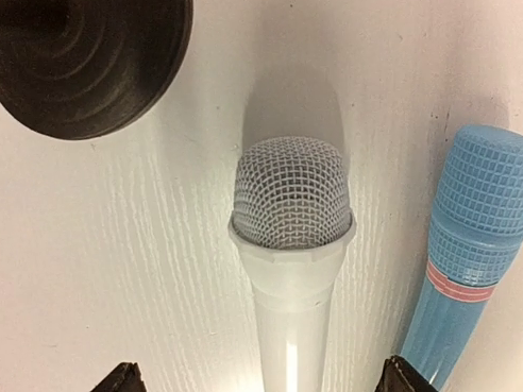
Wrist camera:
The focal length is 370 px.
Knock the blue microphone @ <475, 228> into the smooth white microphone @ <289, 259>: which way does the smooth white microphone @ <289, 259> go on camera, left or right? left
Counting sideways only, which of the blue microphone @ <475, 228> or the smooth white microphone @ <289, 259> sits farther from the left side of the frame? the blue microphone
